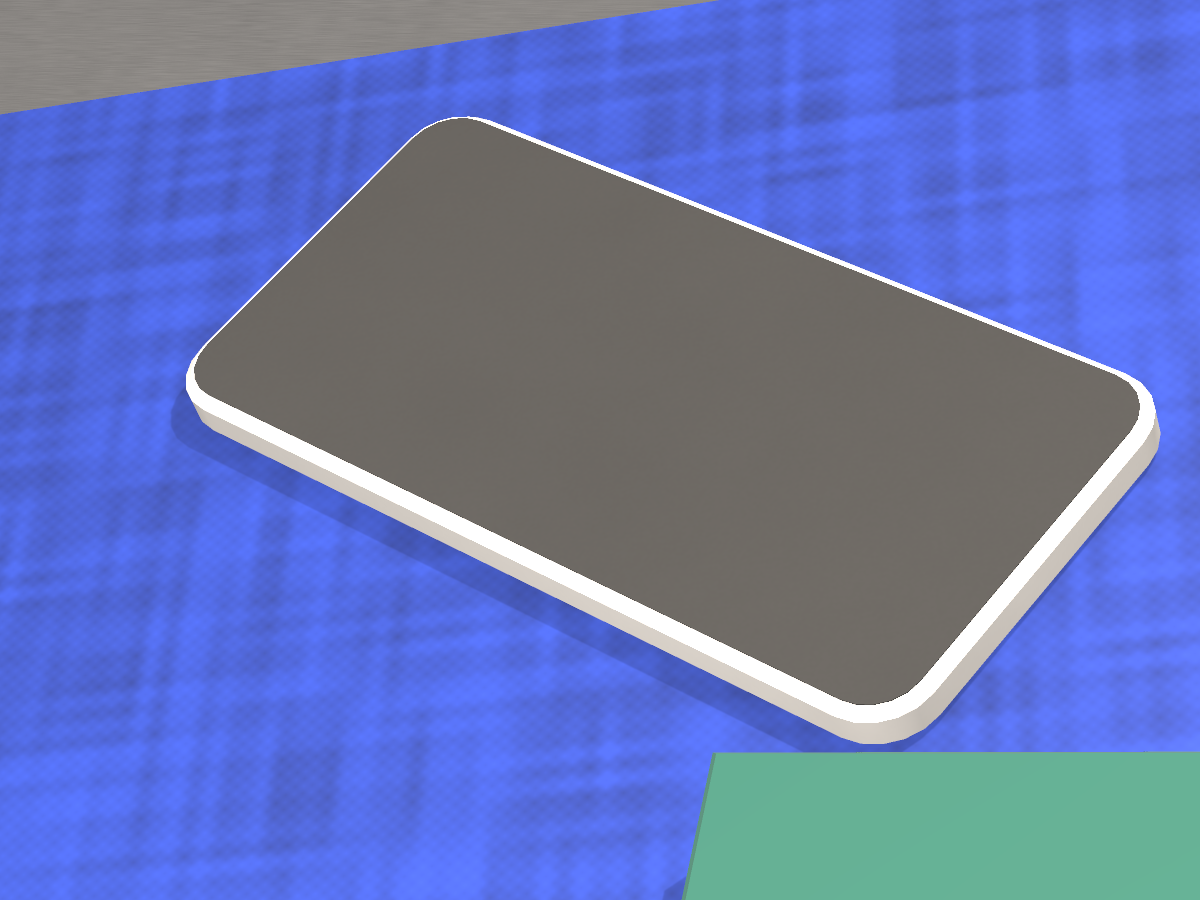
1. At what distance from the camera does the phone at (681, 422) appear? (Unit: inches) A rough figure will do. Number only.
23
2. From where this photo was taken, how far away is the point at (332, 291)? (Unit: inches) A rough figure will do. Number only.
25
3. does the point at (214, 533) sit further than 10 inches away from the lens
Yep.
4. How much distance lies between the phone at (681, 422) and the point at (332, 291), point to point? (Unit: inches) A rough figure will do. Number only.
3
5. Depth estimate for the point at (337, 818), please. (Unit: inches) A rough figure will do. Number only.
23
6. How far is the point at (40, 734) from where the picture was taken? (Unit: inches) A rough figure will do. Number only.
24
7. how far apart the point at (425, 203) and the point at (214, 533)
(Unit: inches) A rough figure will do. Number only.
3
8. For this image, determine the depth of the point at (307, 787). (Unit: inches) A rough figure will do. Number only.
23
